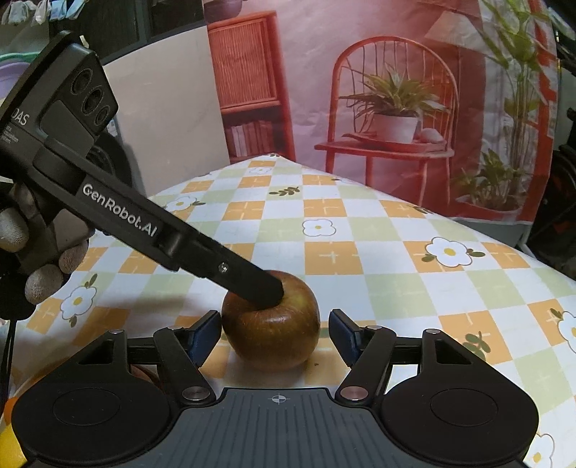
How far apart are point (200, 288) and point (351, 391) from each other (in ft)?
0.697

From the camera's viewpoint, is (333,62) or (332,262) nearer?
(332,262)

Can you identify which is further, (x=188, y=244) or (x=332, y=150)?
(x=332, y=150)

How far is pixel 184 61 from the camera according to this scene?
88.2 cm

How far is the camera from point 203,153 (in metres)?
1.132

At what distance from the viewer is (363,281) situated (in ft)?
0.769

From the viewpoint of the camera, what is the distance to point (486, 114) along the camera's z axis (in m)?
0.578

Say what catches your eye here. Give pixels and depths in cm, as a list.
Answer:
- printed backdrop (396, 90): 61.5 cm

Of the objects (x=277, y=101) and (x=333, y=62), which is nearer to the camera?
(x=333, y=62)

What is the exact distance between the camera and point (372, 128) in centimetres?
70.2

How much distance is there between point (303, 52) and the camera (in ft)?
1.946

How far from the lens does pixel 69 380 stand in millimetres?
50

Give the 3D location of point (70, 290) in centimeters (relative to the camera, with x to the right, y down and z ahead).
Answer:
(-25.9, 4.9, 26.5)

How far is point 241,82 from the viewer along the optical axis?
665 mm

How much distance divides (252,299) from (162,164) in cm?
126.4

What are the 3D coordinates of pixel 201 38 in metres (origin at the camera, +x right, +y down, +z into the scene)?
(-0.305, -0.874, 0.814)

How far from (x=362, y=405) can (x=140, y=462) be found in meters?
0.049

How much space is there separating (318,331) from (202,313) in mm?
122
